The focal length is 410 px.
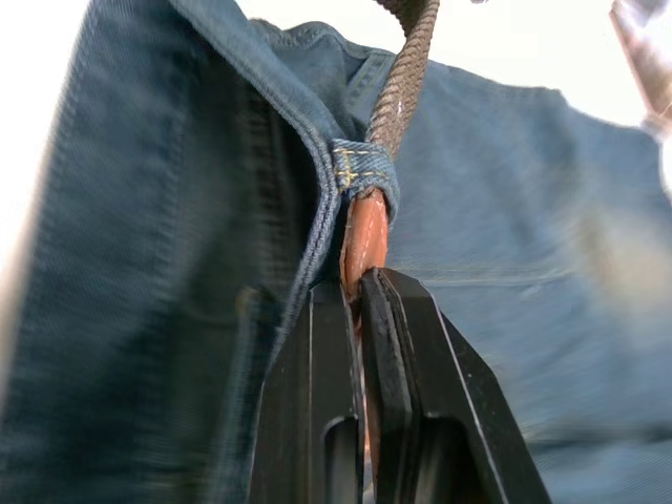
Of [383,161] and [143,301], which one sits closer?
[383,161]

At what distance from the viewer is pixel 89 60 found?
0.17m

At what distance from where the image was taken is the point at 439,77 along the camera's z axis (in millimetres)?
284

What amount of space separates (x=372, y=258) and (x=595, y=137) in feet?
1.16

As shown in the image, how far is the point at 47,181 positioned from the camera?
0.494 ft

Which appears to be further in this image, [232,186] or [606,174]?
[606,174]

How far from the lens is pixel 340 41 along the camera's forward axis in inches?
10.20

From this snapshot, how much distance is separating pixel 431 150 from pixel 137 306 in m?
0.18

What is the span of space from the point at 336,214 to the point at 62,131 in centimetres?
12.8

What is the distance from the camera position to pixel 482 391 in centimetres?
6.0

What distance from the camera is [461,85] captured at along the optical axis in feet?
0.96

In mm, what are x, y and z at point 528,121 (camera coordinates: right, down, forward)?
(148, -98, 316)

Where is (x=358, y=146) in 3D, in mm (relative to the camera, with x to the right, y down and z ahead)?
(5, -25, 101)

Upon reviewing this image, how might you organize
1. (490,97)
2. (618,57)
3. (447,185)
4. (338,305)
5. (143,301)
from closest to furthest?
(338,305) → (143,301) → (447,185) → (490,97) → (618,57)

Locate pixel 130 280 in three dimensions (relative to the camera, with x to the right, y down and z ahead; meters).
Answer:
(-0.075, 0.012, 0.150)

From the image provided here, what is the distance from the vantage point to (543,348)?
237mm

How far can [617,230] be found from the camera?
31.4cm

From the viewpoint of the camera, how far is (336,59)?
24.1 cm

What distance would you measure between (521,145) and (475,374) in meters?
0.28

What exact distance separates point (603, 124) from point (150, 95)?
0.38 meters

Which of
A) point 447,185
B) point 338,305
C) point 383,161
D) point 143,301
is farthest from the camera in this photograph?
point 447,185

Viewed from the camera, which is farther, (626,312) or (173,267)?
(626,312)
